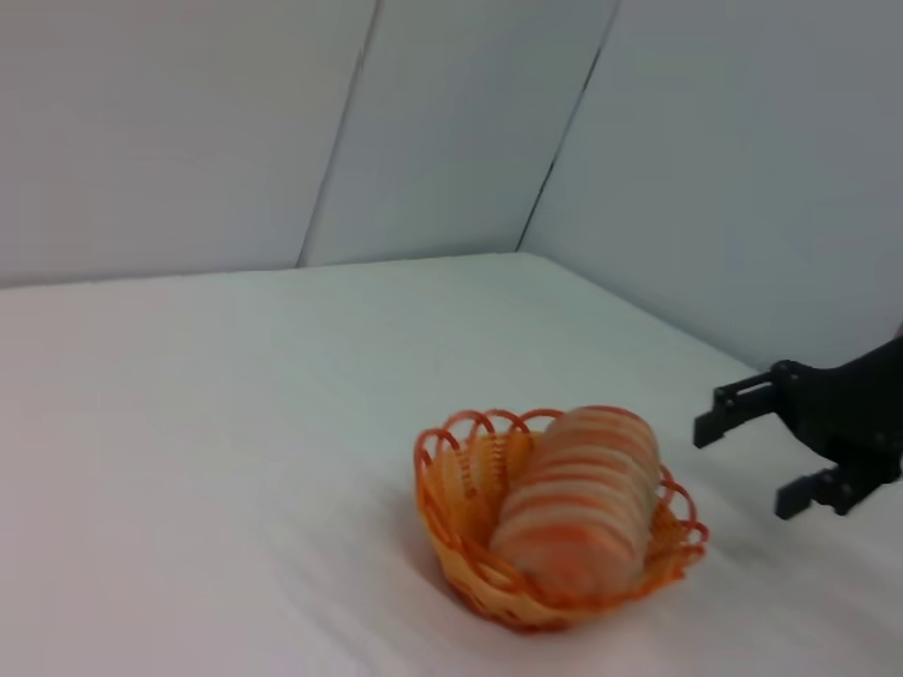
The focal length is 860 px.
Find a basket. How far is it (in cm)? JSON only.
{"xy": [466, 473], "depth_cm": 41.0}
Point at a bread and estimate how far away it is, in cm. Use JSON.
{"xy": [574, 518], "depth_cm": 35.7}
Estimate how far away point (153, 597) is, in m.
0.311
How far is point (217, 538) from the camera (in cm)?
35.3
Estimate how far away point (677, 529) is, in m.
0.420
